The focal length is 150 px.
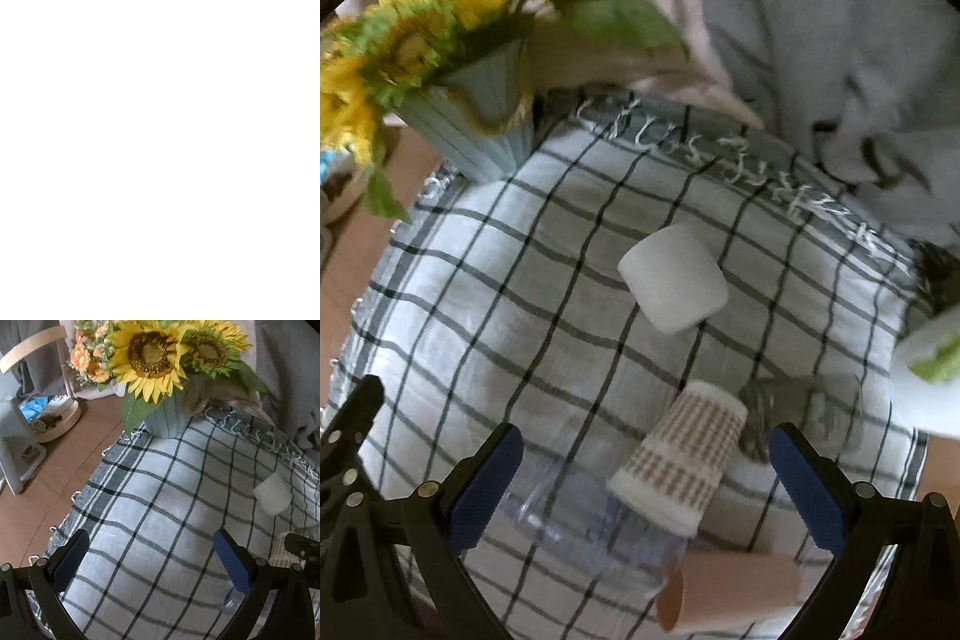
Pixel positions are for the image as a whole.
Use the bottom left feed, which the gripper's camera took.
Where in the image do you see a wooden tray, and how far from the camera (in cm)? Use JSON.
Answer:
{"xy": [59, 418], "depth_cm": 32.4}

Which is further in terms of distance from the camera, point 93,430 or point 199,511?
point 93,430

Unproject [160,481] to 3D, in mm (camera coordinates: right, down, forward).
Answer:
(1, 2, 266)

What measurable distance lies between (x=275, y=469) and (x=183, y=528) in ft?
0.901

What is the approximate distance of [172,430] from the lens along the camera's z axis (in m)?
0.298

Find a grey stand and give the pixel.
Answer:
(5, 448)

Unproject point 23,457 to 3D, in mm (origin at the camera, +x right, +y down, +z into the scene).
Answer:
(-376, -69, 288)

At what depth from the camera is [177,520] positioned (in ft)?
0.758

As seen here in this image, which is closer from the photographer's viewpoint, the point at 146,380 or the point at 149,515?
the point at 146,380

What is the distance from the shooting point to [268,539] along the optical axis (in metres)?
0.212

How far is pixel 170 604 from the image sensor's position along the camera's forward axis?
0.165m

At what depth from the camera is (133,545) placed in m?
0.209

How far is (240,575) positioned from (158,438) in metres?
0.298

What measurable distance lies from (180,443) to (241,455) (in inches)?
5.60

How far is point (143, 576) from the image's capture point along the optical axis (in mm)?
187

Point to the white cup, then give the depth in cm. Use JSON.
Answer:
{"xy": [273, 492], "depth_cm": 20.2}

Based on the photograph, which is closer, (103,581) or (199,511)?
(103,581)

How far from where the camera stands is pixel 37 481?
0.875ft

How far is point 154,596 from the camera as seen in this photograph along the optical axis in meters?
0.171

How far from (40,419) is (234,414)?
511 millimetres
